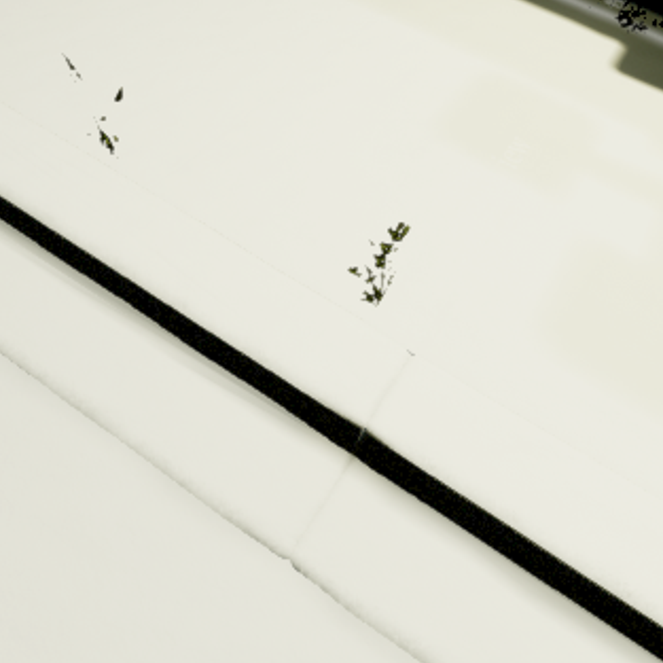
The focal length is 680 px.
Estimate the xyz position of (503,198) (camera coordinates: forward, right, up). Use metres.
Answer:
(3.05, 0.79, 0.62)

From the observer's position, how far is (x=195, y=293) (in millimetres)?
2431

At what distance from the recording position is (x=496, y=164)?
10.4ft

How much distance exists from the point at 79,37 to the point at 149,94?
0.56 meters

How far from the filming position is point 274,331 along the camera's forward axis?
2.40m

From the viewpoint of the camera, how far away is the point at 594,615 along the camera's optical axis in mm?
2295

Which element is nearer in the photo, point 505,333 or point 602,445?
point 602,445

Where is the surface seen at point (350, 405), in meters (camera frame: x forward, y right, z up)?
(2.30, 0.06, -0.22)

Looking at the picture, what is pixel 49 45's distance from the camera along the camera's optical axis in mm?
3138

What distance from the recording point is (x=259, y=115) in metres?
3.08

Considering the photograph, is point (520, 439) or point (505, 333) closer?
point (520, 439)

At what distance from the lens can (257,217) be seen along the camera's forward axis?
2.72 m

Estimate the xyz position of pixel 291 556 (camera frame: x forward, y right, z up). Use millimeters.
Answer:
(2255, -125, -672)

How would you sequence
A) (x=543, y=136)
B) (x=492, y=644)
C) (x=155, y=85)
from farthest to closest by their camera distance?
(x=543, y=136) → (x=155, y=85) → (x=492, y=644)

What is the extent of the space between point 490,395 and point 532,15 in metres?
2.91

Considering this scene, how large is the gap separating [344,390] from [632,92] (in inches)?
108

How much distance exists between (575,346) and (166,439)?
1527 millimetres

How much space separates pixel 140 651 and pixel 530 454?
51.1 inches

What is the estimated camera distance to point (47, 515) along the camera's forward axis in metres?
2.23

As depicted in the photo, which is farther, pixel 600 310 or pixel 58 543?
pixel 600 310

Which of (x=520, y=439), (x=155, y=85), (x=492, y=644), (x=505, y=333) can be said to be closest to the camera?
(x=492, y=644)

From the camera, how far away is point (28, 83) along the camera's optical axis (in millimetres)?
2957

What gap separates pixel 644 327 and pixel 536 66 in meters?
1.85
